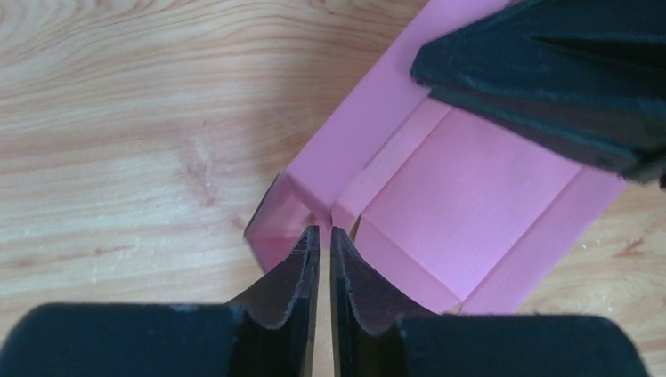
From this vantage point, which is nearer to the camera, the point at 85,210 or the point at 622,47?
the point at 622,47

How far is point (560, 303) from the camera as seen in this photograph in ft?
0.850

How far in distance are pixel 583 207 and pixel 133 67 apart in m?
0.264

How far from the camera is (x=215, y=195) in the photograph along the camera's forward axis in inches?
8.30

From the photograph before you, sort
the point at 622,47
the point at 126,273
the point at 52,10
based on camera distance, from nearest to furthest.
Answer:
the point at 622,47
the point at 52,10
the point at 126,273

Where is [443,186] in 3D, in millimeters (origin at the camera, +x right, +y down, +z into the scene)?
(65, -1, 227)

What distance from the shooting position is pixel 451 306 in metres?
0.228

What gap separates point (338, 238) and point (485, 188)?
132 millimetres

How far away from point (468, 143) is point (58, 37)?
0.733 feet

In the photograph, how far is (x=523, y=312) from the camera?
255 millimetres

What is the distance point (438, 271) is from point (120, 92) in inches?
7.90

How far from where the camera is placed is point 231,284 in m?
0.221

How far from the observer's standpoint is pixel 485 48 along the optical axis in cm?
12.4

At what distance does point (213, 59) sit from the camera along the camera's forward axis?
199 millimetres

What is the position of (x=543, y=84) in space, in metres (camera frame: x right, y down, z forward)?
(0.063, -0.031, 0.115)

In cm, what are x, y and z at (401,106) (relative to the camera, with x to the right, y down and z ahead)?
(2.4, -2.9, 13.6)

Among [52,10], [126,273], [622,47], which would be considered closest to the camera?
[622,47]

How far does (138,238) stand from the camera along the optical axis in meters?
0.209

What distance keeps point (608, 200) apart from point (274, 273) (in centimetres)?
22.2

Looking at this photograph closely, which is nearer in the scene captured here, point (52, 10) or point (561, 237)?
point (52, 10)

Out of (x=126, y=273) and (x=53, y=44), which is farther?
(x=126, y=273)

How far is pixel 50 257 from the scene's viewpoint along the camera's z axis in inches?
7.99

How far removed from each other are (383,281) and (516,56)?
82 millimetres
